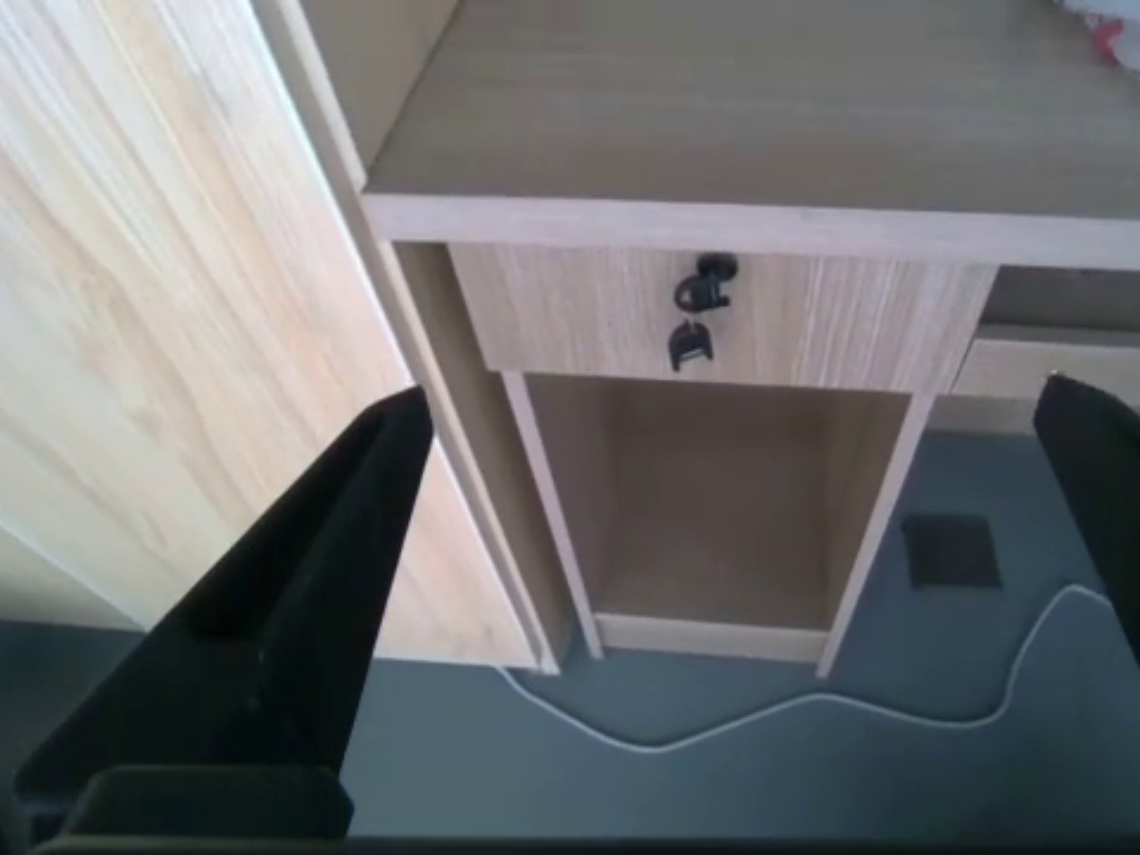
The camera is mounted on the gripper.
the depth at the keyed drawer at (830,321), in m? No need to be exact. 0.47 metres
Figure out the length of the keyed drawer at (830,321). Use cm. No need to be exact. 30 centimetres
